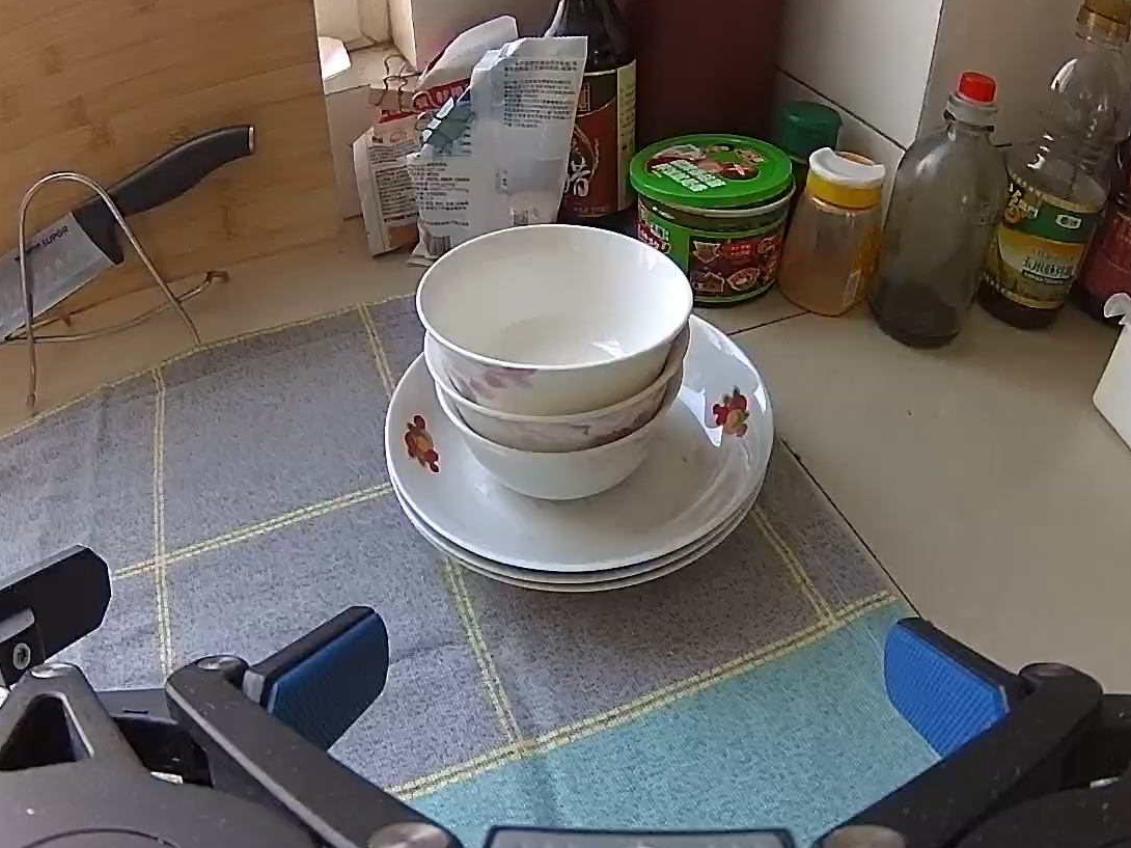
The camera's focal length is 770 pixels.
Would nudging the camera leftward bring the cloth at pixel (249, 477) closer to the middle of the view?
yes

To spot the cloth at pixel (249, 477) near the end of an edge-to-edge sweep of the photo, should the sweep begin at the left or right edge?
right

